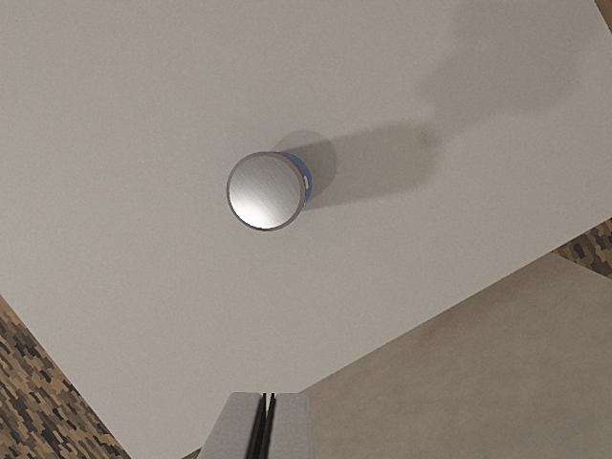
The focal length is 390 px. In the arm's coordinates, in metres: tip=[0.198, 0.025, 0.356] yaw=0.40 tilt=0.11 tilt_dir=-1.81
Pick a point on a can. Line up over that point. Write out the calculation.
Can: pixel (268, 189)
Going straight down, the gripper lands at: (322, 213)
Gap right in the picture ~ -0.046 m
Gap up in the picture ~ 0.037 m
Picture right, in the arm's axes = (cos(yaw), sin(yaw)) = (cos(0.40), sin(0.40)) = (0.921, 0.389)
Picture up, in the arm's axes = (-sin(yaw), cos(yaw)) = (-0.389, 0.921)
Move = gap right * picture right + gap up * picture up = -0.046 * (0.921, 0.389) + 0.037 * (-0.389, 0.921) = (-0.057, 0.016) m
Goal = tip + move = (0.198, 0.025) + (-0.057, 0.016) = (0.141, 0.041) m
Distance to move = sqrt((-0.057)**2 + 0.016**2) = 0.059 m
Lined up already (within 0.02 m)? 0.059 >= 0.02, so no
